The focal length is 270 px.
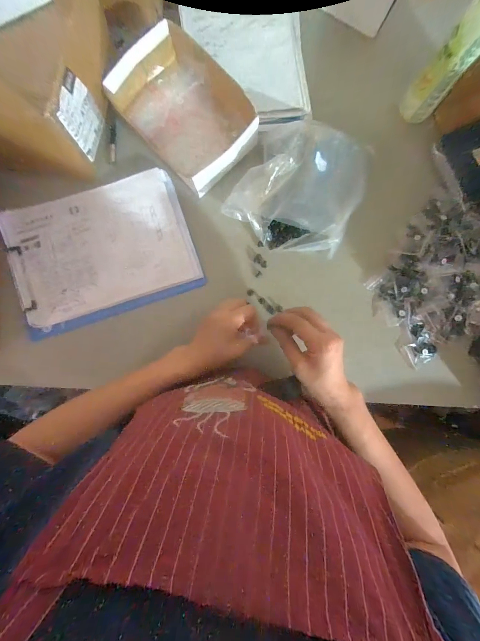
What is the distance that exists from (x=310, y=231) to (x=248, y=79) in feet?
1.015

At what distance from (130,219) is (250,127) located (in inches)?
10.08

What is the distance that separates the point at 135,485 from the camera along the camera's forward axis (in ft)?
0.611

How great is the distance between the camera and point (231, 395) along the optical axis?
0.279 metres

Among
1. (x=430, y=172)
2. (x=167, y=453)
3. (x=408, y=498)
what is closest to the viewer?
(x=167, y=453)

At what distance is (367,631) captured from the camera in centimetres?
14.6

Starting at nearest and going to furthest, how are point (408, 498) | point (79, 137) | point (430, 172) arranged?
point (408, 498)
point (79, 137)
point (430, 172)

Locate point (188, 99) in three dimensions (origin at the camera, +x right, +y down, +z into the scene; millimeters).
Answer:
(-90, -388, 466)

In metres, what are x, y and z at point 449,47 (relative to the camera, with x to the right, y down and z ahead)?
(0.340, -0.443, 0.431)

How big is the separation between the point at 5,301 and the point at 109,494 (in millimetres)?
456

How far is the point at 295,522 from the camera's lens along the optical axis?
0.597 feet

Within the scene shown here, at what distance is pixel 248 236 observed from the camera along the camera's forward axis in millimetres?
499

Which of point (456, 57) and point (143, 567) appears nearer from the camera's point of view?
point (143, 567)

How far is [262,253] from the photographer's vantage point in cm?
49.3

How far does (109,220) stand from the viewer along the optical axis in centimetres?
47.5

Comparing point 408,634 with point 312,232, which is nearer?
point 408,634

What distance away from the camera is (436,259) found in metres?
0.481

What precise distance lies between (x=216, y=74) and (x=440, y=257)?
504mm

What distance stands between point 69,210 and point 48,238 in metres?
0.062

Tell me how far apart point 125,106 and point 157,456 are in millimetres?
571

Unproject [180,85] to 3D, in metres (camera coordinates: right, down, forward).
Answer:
(-0.104, -0.409, 0.462)

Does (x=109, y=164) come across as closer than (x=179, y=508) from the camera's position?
No

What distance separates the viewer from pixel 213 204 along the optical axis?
1.643ft
